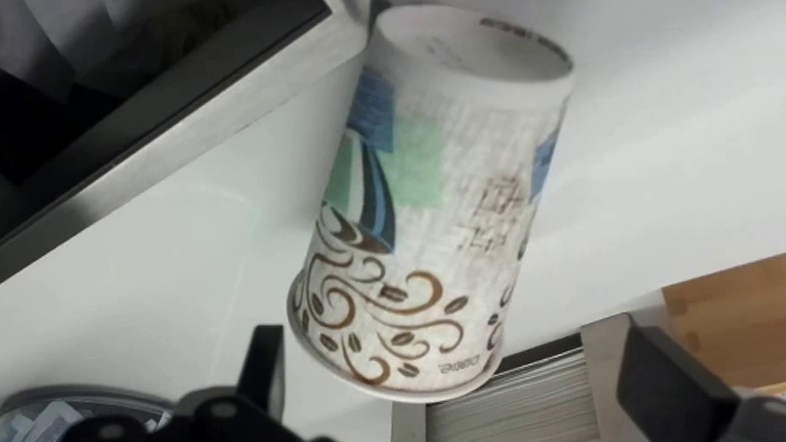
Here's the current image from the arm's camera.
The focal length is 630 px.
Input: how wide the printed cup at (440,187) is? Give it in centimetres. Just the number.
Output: 6.4
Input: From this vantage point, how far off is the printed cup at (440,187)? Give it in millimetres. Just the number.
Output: 174
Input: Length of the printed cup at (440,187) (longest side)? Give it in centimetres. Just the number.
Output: 12.6
